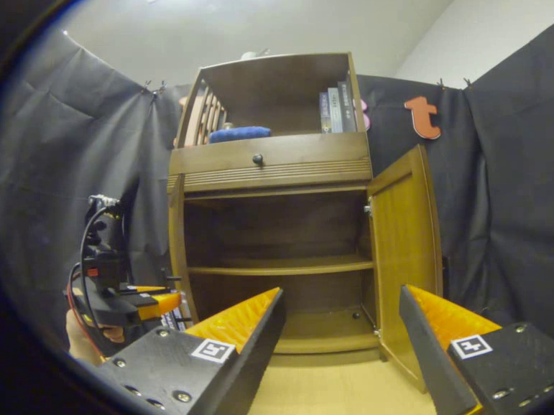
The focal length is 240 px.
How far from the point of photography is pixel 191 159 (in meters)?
0.614

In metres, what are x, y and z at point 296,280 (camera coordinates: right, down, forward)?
(0.069, 0.352, 0.939)

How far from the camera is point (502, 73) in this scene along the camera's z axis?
576 millimetres

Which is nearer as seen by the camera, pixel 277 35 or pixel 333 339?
pixel 333 339

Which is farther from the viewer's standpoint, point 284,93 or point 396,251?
point 284,93

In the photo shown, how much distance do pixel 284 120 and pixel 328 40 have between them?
1792mm

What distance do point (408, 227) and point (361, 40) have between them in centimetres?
259.7

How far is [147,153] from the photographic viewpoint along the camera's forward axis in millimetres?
973

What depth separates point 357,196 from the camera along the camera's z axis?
2.196 ft

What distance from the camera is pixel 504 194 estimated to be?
69.0cm

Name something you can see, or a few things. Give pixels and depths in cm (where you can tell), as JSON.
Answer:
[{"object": "bare shelf", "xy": [282, 265]}, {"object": "blue cloth", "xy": [238, 134], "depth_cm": 63.5}, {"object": "brown wooden shoe cabinet", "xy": [271, 161], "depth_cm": 58.0}]

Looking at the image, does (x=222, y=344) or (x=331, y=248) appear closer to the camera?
(x=222, y=344)

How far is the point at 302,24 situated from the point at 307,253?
234.7cm

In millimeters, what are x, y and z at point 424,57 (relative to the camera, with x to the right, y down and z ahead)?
(1346, -1733, 1482)

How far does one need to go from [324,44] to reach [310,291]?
2592mm

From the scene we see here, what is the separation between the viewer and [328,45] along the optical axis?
1886 millimetres

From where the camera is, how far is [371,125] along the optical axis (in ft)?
3.199

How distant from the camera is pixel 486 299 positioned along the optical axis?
2.397 feet
